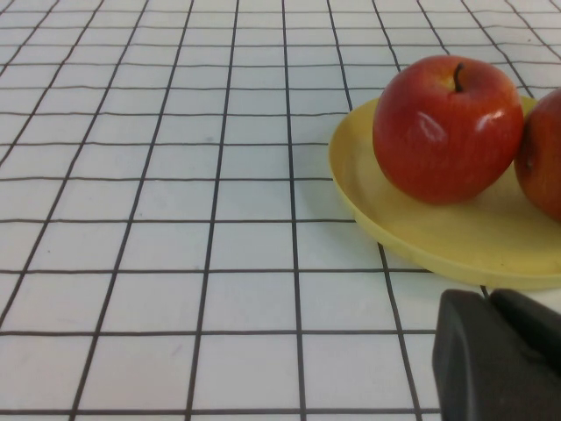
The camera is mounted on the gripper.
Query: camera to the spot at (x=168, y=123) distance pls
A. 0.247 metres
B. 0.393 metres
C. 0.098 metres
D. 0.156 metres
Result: B
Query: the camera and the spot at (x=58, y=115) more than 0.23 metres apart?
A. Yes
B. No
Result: A
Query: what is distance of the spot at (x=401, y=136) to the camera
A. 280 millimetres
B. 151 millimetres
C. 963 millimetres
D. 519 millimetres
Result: A
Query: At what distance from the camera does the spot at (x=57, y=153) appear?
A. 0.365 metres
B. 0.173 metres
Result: A
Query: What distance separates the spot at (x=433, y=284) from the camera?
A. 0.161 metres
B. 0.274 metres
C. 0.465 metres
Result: B
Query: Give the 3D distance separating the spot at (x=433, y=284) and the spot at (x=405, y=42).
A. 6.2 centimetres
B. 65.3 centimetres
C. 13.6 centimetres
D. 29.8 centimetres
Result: D
